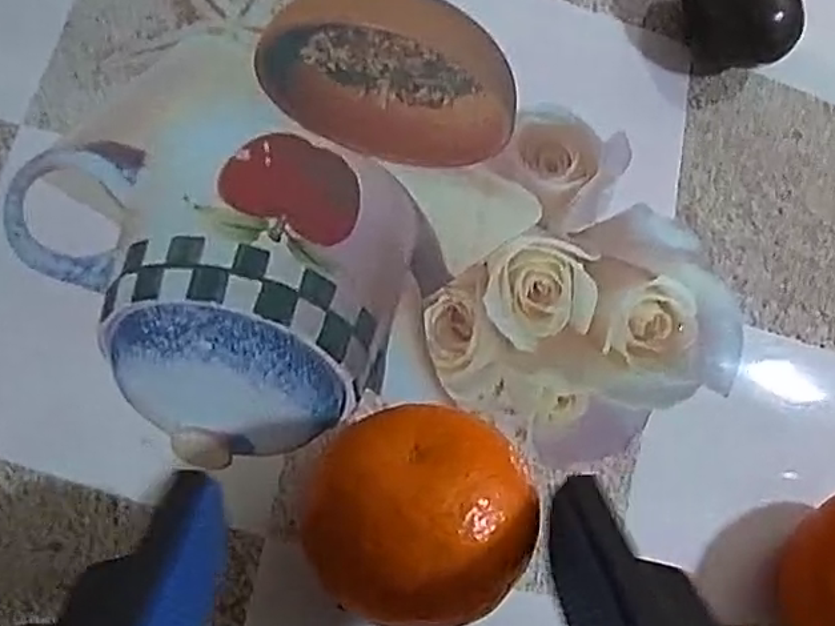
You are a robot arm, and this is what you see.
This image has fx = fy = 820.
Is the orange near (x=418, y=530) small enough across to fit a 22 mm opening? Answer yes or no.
no

